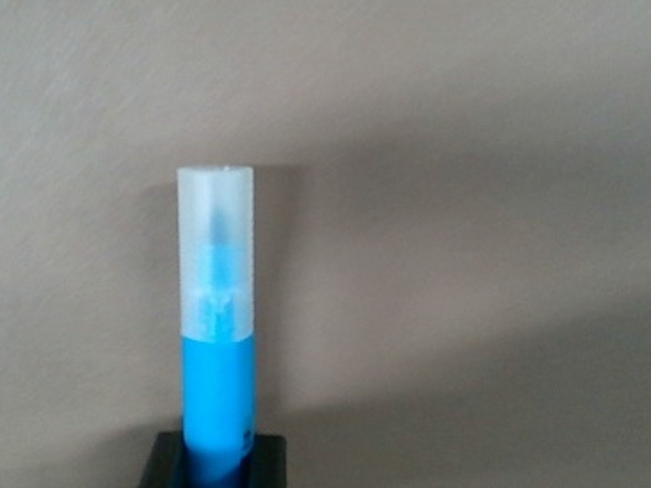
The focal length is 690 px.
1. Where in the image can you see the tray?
I can't find the tray in this picture.
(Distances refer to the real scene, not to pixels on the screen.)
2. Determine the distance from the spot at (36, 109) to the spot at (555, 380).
139 mm
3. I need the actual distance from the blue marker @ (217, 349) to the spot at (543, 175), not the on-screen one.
84 mm
